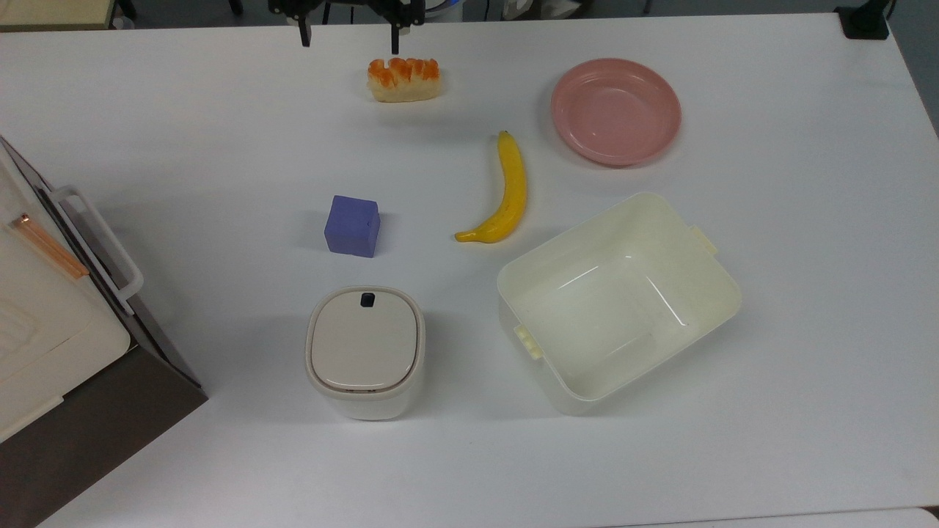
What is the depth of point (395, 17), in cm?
64.3
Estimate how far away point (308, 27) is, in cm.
67.9
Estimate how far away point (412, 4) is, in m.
0.628
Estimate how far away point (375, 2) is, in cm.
62.1
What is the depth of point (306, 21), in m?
0.664
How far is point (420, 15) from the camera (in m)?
0.642
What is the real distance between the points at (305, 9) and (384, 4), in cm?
7.8
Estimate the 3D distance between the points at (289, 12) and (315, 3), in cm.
3.8
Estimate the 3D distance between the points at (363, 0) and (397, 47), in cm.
7.6
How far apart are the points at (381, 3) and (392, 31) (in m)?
0.040
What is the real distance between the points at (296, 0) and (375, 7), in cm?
8.3
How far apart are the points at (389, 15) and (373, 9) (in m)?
0.019
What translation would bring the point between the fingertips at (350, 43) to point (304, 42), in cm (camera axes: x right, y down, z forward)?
-4.5, 0.4, -1.6
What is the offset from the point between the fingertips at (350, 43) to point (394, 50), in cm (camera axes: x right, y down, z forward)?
4.7, 1.0, -0.6
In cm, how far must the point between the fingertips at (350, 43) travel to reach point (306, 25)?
4.9
